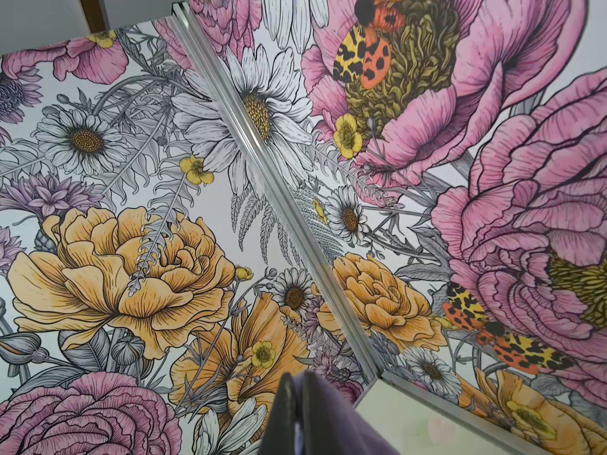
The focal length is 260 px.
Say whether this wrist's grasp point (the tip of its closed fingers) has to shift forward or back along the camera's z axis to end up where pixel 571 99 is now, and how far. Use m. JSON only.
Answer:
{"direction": "forward", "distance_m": 0.125}

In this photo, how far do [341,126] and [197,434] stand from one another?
61.6 centimetres

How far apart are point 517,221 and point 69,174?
26.46 inches

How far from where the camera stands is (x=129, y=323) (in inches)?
18.27

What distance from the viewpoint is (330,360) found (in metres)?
0.666

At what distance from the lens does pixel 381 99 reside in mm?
338

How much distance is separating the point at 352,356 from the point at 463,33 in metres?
0.682

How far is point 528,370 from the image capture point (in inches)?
14.15

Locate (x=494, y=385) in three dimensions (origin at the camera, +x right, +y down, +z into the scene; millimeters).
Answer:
(322, 250, 422)

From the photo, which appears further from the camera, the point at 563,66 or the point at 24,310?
the point at 24,310

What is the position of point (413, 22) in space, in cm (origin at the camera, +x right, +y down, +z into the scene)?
(11.2, -19.5, 27.4)

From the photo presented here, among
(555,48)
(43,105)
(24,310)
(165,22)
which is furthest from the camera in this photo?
(165,22)

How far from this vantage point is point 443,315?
436 millimetres

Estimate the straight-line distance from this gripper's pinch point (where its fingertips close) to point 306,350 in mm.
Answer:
594

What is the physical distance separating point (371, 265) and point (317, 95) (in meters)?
0.312

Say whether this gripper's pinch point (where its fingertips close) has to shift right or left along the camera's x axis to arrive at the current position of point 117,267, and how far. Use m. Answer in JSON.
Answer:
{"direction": "left", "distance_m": 0.343}

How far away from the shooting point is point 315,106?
0.430m

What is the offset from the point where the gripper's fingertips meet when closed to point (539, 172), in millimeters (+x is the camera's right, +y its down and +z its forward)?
(229, -104, 160)

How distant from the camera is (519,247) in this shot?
294mm

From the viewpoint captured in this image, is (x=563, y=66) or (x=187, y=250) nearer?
(x=563, y=66)

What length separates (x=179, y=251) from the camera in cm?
51.8

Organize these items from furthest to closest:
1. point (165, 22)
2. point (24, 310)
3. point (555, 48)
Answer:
1. point (165, 22)
2. point (24, 310)
3. point (555, 48)

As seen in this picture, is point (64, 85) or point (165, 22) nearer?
point (64, 85)

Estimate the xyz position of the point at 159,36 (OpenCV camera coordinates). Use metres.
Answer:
(-0.298, -0.368, 0.542)

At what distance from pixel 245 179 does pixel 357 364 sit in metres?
0.562

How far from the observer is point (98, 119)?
1.563ft

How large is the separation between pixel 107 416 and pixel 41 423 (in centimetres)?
9.0
